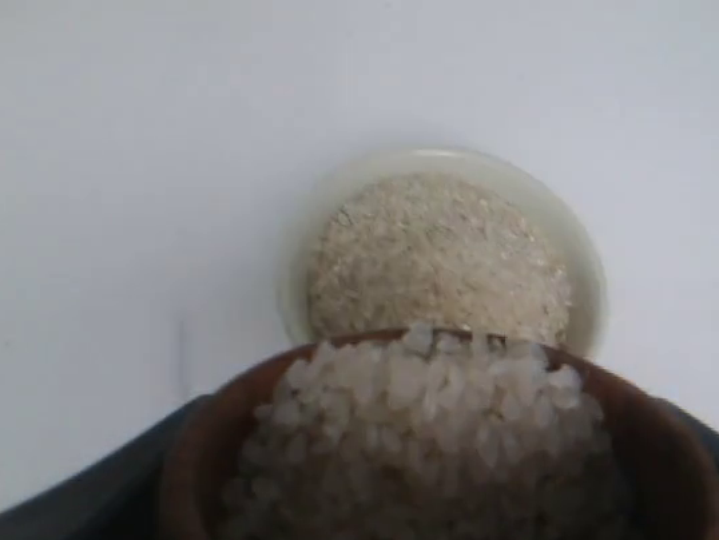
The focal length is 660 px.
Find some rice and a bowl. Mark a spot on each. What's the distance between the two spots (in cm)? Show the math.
Rice: at (426, 488), depth: about 10.0 cm
Bowl: at (672, 475), depth: about 9.6 cm
Offset across the image: about 3.6 cm
Depth offset = 10.0 - 9.6 = 0.4 cm
Straight-line distance = sqrt(offset across the image^2 + depth offset^2) = sqrt(3.6^2 + 0.4^2) = 3.6 cm
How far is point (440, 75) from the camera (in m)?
0.376
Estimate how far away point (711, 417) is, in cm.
28.9
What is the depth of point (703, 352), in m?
0.304
